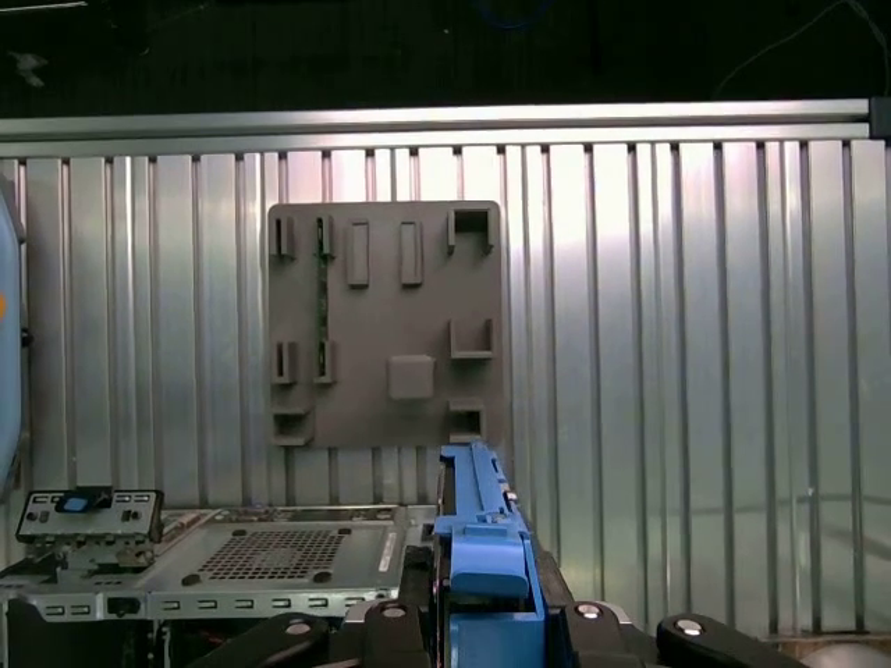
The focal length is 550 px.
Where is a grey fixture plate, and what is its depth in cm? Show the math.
Location: (384, 327)
Opposite edges: (384, 201), (390, 445)
Apparent size = sqrt((390 - 384)^2 + (445 - 201)^2) = 244 px
Actual size: about 21.6 cm
Distance from the camera = focal length * actual size / apparent size = 550 * 21.6 / 244 = 48.7 cm
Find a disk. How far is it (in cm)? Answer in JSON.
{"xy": [479, 536], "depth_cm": 13.2}
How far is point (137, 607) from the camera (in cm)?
32.3
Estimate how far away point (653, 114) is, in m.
0.50
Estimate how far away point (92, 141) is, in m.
0.49
